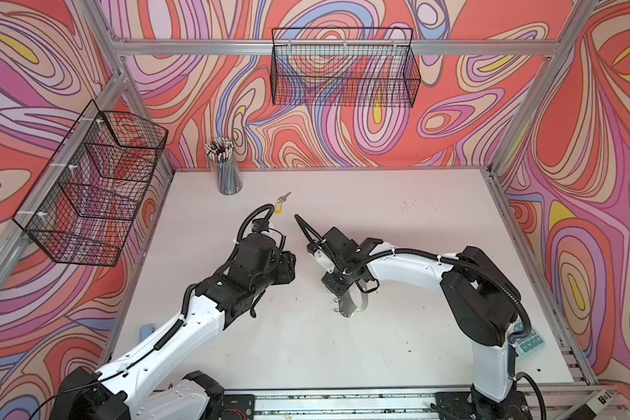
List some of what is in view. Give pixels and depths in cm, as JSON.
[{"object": "metal cup of pens", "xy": [221, 153], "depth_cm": 103.6}]
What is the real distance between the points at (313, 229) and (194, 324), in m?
0.328
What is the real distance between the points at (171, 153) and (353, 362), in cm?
92.1
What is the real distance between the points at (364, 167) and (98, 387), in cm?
103.8
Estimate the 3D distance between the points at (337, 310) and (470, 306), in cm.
45.5
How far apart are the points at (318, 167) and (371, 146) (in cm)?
21.3
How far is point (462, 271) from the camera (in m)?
0.557
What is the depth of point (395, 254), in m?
0.631
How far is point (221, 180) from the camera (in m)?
1.115
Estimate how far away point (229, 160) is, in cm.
106.1
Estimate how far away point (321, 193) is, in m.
1.173
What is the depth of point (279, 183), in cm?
125.1
